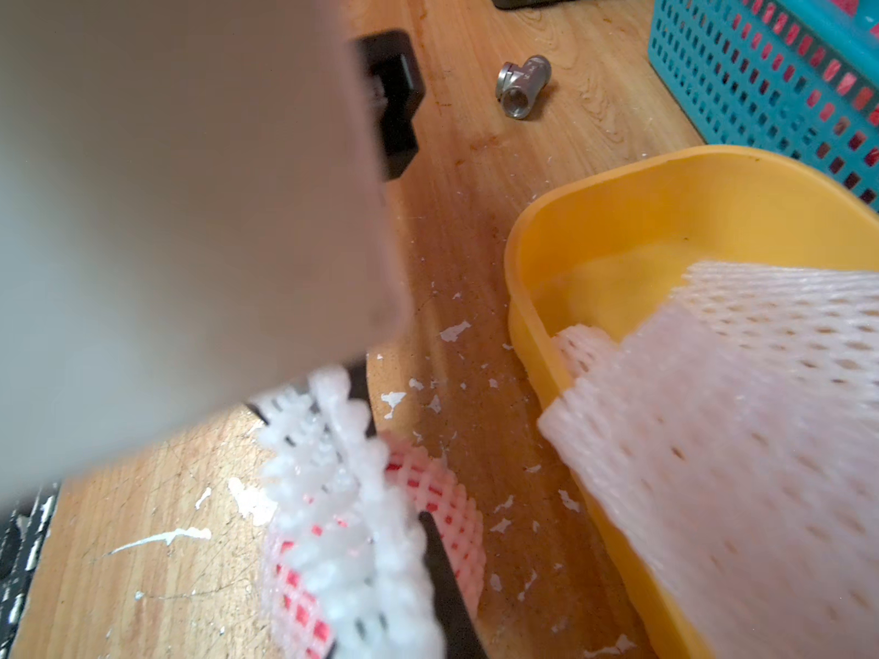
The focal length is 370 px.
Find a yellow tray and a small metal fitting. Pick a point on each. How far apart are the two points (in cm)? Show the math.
Yellow tray: at (605, 241), depth ≈ 23.8 cm
Small metal fitting: at (521, 81), depth ≈ 32.6 cm
Gap in the image plane ≈ 15.2 cm
Depth gap = 32.6 - 23.8 = 8.8 cm
Straight-line distance = √(gap in the image plane² + depth gap²) = √(15.2² + 8.8²) = 17.6 cm
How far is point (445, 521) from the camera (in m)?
0.117
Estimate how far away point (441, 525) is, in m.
0.115
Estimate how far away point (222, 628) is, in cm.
17.3
